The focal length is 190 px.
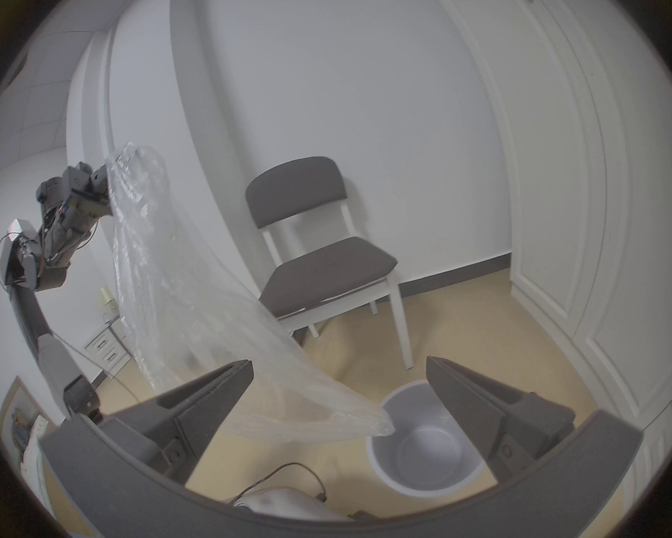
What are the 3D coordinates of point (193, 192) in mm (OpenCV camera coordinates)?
(-550, -294, 588)

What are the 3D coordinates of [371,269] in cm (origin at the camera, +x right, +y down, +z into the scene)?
(8.5, 0.0, 44.6)

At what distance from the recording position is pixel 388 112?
629mm

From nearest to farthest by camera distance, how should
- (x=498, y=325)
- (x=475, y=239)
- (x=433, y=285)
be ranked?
1. (x=498, y=325)
2. (x=475, y=239)
3. (x=433, y=285)

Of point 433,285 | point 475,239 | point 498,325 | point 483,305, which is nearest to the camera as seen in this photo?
point 498,325

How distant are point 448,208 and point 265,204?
0.80 meters

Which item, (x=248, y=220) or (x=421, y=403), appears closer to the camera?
(x=421, y=403)

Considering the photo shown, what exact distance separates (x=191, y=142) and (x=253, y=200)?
337mm

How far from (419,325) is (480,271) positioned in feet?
1.59

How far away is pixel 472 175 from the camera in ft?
2.24

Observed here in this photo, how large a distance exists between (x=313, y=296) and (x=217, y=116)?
965mm

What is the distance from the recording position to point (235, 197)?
72.0 centimetres

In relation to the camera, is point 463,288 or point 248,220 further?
point 463,288

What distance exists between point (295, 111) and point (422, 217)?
74.7 centimetres

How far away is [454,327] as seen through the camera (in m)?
0.68

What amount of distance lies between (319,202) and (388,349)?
64.9 cm

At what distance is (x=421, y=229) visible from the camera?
832mm

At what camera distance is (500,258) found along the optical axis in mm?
818

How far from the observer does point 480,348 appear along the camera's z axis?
21.63 inches

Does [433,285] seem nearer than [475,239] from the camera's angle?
No

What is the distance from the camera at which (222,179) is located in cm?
65.5

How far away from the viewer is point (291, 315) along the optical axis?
45.0cm

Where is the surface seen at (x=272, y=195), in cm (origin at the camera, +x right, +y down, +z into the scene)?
(-24.2, -27.9, 66.9)
